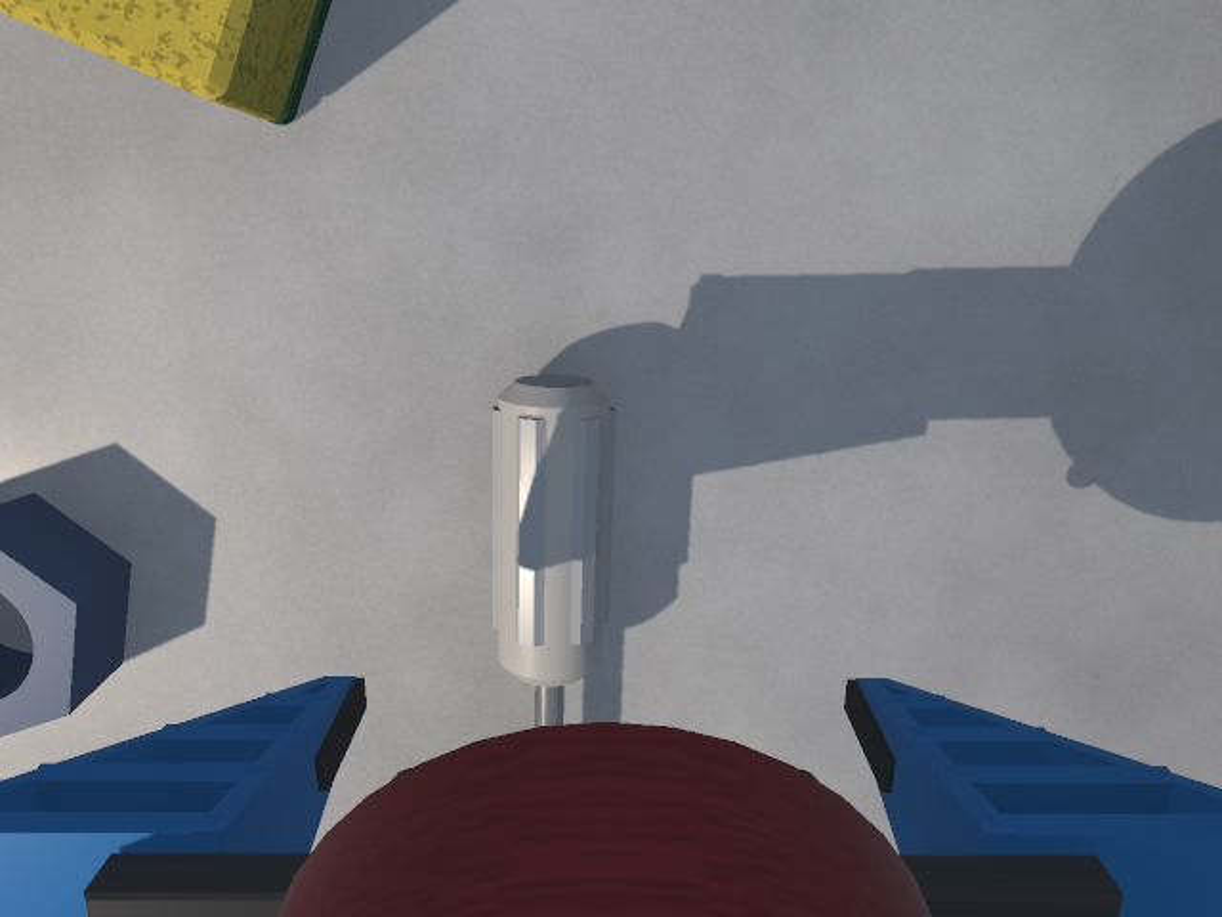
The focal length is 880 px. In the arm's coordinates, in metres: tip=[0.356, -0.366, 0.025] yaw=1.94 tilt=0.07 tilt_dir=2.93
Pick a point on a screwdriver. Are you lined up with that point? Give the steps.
Screwdriver: at (552, 532)
Going straight down, the gripper lands at: (599, 602)
Offset right in the image ≈ -0.009 m
Offset up in the image ≈ 0.016 m
Image right, in the arm's axes = (cos(yaw), sin(yaw)) = (cos(1.94), sin(1.94)) = (-0.361, 0.933)
Image up, in the arm's axes = (-sin(yaw), cos(yaw)) = (-0.933, -0.361)
Move = offset right × image right + offset up × image up = -0.009 × (-0.361, 0.933) + 0.016 × (-0.933, -0.361) = (-0.012, -0.014) m
Target = tip + move = (0.356, -0.366) + (-0.012, -0.014) = (0.344, -0.380) m
Distance to move = √((-0.012)² + (-0.014)²) = 0.018 m
Lined up (within 0.02 m)? 0.018 < 0.02, so yes
